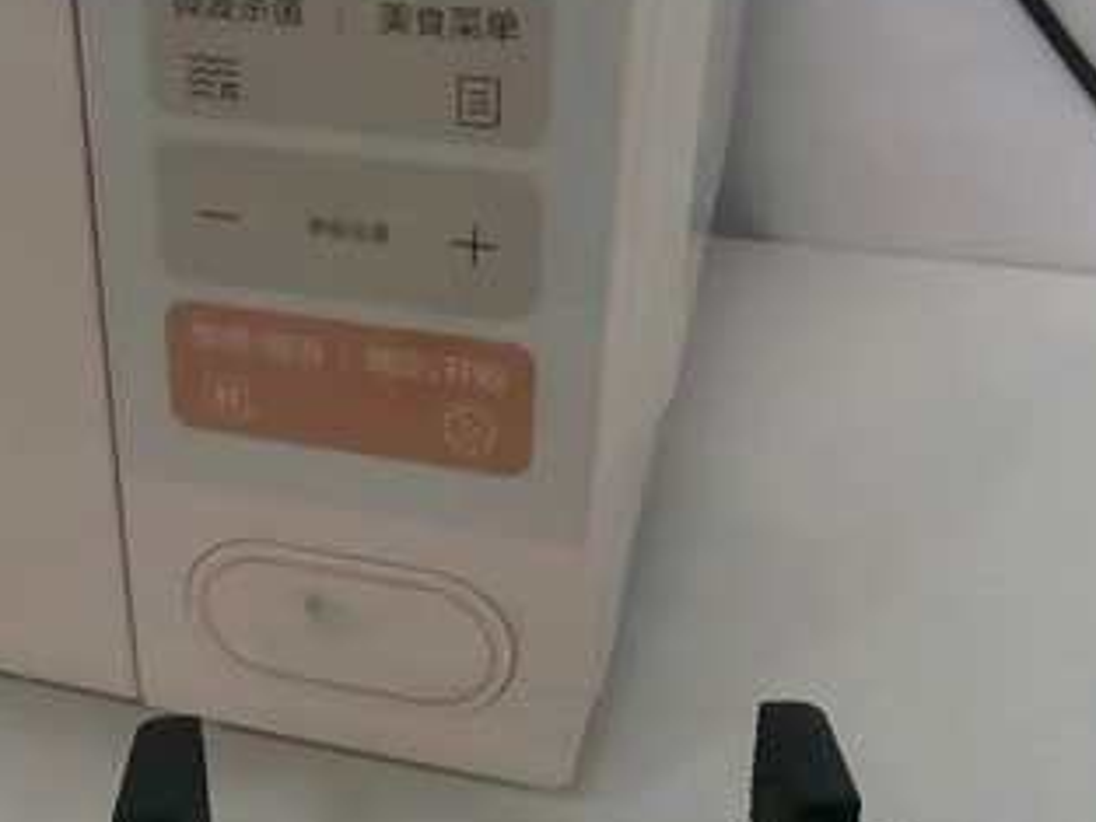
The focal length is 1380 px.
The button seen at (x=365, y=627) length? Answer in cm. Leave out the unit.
5.7
